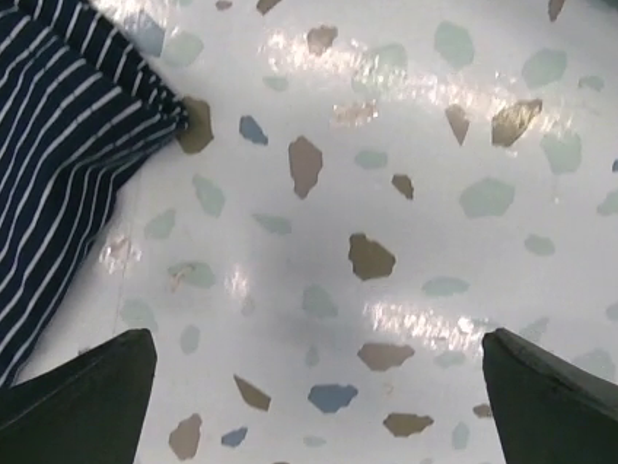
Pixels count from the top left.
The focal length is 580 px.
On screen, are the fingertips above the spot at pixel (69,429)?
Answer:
Yes.
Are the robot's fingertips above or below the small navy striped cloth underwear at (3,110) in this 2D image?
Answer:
The robot's fingertips appear below the small navy striped cloth underwear at (3,110) in the 2D image.
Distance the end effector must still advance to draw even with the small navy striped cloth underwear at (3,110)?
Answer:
The small navy striped cloth underwear at (3,110): 7.8 cm.
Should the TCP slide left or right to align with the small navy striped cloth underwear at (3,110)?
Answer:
Going by the photo, left.
